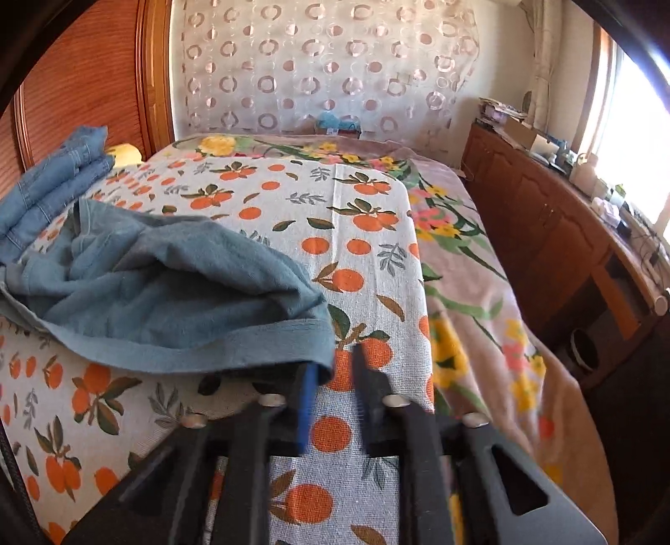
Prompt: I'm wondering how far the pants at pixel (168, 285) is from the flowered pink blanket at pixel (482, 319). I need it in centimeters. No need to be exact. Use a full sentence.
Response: The estimated distance from the pants at pixel (168, 285) to the flowered pink blanket at pixel (482, 319) is 60 cm.

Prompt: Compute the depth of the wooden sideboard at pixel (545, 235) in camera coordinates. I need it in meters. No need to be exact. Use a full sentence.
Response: From the lens, the wooden sideboard at pixel (545, 235) is about 0.94 m away.

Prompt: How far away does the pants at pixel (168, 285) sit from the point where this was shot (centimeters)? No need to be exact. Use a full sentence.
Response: Seen from the camera, the pants at pixel (168, 285) lies at a depth of 17 cm.

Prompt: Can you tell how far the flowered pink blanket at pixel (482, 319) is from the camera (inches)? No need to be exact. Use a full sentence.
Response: The flowered pink blanket at pixel (482, 319) appears at a camera distance of 21 in.

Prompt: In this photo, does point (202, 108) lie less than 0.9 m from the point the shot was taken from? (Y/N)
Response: N

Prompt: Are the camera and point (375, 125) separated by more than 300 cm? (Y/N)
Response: N

